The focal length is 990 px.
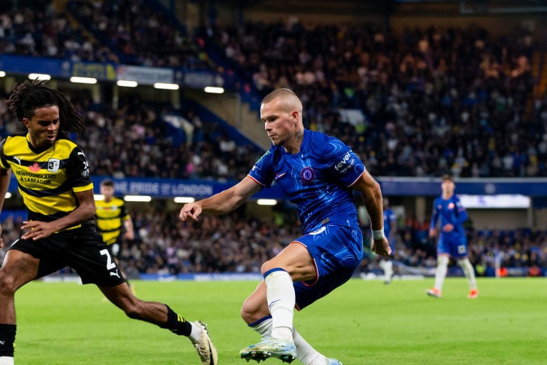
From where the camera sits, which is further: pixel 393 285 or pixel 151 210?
pixel 151 210

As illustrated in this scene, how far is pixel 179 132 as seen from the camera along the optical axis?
47.7 metres

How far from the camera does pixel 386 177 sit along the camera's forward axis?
159ft

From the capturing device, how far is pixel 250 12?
2194 inches

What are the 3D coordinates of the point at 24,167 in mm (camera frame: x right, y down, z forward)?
(-1941, -119, 7712)

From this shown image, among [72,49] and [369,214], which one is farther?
[72,49]

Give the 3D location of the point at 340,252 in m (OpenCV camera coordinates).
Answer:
(0.47, 0.49, 6.91)

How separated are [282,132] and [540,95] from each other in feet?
161

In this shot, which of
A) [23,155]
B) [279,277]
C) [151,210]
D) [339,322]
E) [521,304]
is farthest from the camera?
[151,210]

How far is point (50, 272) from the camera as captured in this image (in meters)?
8.04

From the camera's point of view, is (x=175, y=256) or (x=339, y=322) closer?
(x=339, y=322)

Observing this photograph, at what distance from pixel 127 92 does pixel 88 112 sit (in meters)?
4.24

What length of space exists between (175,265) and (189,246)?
2.12 metres

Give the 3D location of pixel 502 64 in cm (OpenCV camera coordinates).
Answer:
(1247, -641, 5446)

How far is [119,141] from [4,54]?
20.1ft

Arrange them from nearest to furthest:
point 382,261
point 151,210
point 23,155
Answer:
point 23,155, point 382,261, point 151,210

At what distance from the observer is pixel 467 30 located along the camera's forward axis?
56.5 m

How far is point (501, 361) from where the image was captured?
10204 millimetres

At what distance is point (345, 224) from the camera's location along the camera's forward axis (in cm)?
701

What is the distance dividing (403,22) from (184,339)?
4722 cm

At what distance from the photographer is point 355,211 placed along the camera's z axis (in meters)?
7.12

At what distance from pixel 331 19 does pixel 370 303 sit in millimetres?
37829

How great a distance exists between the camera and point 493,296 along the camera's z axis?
23.9 m
